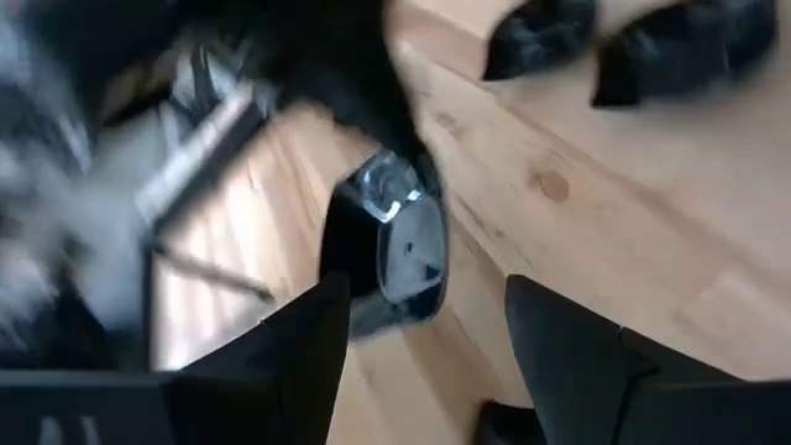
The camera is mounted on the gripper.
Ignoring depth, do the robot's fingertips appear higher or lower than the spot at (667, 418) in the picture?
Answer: higher
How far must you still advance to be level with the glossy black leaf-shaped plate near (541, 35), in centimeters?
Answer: 26.3
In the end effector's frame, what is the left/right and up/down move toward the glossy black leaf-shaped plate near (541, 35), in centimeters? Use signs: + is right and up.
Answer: 10.6, 9.1
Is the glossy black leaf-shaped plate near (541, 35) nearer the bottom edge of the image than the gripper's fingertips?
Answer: no
